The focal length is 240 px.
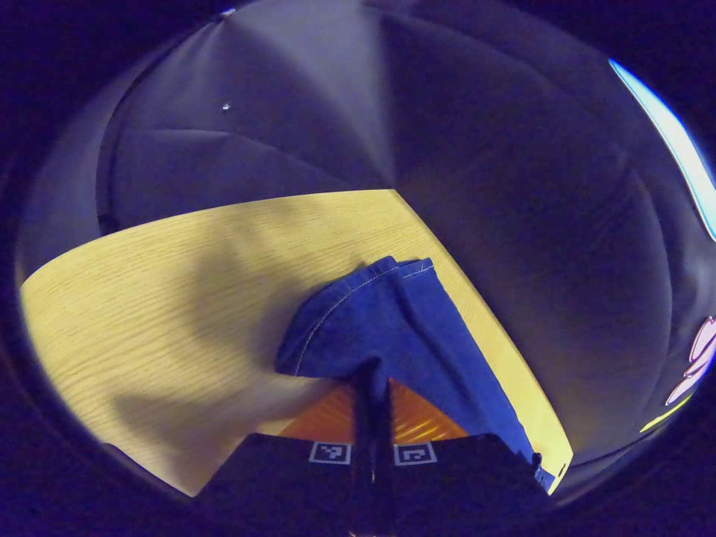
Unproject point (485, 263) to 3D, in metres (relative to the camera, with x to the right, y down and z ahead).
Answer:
(0.179, -0.008, 0.300)

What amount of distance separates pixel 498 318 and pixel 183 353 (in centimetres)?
40.4

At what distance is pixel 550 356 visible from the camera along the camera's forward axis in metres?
0.268

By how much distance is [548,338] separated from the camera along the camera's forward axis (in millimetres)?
262

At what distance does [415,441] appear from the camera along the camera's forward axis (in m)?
0.069

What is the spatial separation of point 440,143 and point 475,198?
0.289ft

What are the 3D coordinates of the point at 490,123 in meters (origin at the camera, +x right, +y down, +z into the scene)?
(0.135, -0.175, 0.178)

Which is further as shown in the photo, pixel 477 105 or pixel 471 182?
pixel 471 182

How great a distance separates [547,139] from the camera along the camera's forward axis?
0.144m

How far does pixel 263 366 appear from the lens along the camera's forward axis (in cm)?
14.8

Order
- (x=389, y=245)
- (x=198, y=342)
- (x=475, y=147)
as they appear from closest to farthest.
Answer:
1. (x=198, y=342)
2. (x=475, y=147)
3. (x=389, y=245)

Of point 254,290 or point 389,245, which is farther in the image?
point 389,245

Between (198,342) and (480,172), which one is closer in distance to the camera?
(198,342)

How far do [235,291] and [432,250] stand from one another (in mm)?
269

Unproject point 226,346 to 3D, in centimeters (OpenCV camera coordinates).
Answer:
(-9.5, 6.2, 14.3)

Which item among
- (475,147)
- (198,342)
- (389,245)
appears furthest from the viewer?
(389,245)

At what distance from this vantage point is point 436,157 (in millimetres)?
255

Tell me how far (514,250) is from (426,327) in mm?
165

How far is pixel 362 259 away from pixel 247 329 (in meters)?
0.145

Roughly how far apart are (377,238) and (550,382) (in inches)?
16.79

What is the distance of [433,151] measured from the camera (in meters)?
0.252

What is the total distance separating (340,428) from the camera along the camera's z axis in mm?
80

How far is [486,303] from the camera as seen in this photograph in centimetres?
33.3
